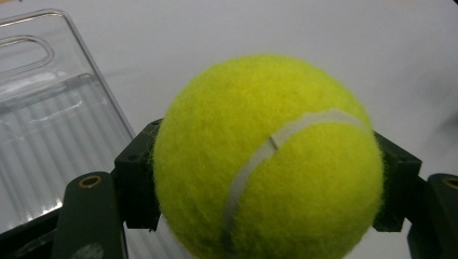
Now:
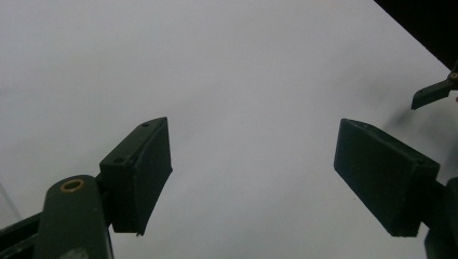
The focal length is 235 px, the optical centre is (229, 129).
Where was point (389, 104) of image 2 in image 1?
[451, 104]
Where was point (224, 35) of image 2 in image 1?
[295, 29]
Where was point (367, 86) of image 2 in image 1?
[429, 85]
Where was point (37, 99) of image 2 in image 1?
[150, 79]
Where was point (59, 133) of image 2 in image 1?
[167, 106]
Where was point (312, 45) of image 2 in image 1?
[377, 42]
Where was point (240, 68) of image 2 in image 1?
[308, 61]
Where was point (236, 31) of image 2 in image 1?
[305, 26]
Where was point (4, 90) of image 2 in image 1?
[129, 70]
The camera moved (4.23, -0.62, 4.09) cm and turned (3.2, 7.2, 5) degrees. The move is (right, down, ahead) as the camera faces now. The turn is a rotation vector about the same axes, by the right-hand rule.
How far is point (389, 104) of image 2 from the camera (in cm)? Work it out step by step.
Same point in image 1: (451, 104)
Lens distortion: small
Corrected for the turn = (451, 104) rotated by (-3.2, -7.2, -5) degrees = (398, 103)
Disparity in x = 398 − 389 = 9 px, too small to triangulate
Depth ≈ 32.3 cm
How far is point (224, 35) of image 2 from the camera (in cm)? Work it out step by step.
Same point in image 1: (295, 29)
Lens distortion: small
Corrected for the turn = (295, 29) rotated by (-3.2, -7.2, -5) degrees = (255, 43)
Disparity in x = 255 − 224 = 31 px
Pixels from centre = 255 − 229 = 26 px
Depth = (focal length × move right − pixels from centre × move ahead) / disparity = (235 × 4.23 − 26 × 4.09) / 31 = (994.05 − 106.34) / 31 = 887.71 / 31 = 28.6 cm
